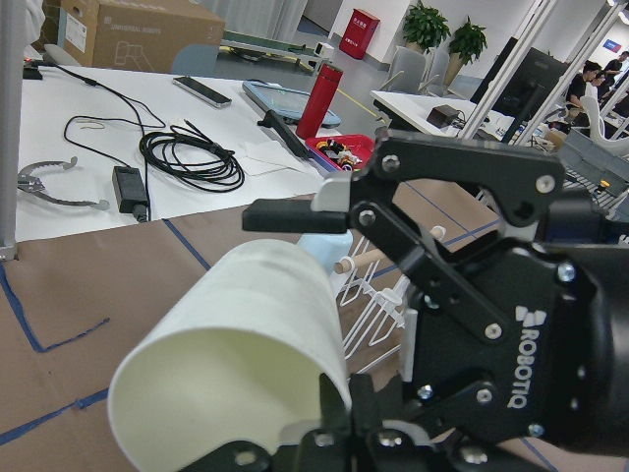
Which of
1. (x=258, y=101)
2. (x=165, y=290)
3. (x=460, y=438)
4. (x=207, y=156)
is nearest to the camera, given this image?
(x=460, y=438)

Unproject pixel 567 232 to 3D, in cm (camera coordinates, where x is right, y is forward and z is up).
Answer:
(11.7, 21.3, 0.3)

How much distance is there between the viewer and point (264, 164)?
114.8 cm

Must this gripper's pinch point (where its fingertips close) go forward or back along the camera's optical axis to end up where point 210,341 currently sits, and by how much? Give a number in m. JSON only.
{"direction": "forward", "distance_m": 0.031}

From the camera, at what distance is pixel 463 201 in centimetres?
129.4

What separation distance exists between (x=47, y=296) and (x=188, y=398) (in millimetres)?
438

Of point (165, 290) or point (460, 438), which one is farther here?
point (165, 290)

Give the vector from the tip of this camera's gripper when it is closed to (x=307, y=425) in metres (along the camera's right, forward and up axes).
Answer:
(-0.016, 0.018, -0.016)

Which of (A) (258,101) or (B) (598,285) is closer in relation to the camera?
(B) (598,285)

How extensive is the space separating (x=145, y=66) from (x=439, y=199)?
2.33m

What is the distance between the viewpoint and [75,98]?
3.380 ft

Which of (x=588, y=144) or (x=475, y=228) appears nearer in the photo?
(x=475, y=228)

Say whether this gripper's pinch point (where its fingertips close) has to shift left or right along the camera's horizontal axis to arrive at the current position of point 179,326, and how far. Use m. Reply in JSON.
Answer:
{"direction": "left", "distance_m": 0.052}

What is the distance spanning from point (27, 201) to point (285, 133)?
0.71 m

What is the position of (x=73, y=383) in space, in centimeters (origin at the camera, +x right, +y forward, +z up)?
(-24.5, 45.8, -14.6)

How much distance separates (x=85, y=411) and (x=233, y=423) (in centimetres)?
34.2

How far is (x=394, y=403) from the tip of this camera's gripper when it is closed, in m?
0.03

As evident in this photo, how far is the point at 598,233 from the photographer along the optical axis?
0.21 meters

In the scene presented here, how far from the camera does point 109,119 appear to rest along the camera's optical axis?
3.356 feet

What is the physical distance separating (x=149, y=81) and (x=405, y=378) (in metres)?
1.29

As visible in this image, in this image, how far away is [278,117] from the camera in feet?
4.34

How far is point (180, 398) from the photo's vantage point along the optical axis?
16.9 cm

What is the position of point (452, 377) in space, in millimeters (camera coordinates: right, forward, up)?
(50, 168, -51)

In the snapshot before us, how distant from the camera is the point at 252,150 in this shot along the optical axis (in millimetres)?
1172

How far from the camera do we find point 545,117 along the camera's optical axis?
5.706 feet

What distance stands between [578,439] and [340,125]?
1499 mm

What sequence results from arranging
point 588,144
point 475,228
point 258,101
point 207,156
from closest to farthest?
1. point 207,156
2. point 475,228
3. point 258,101
4. point 588,144
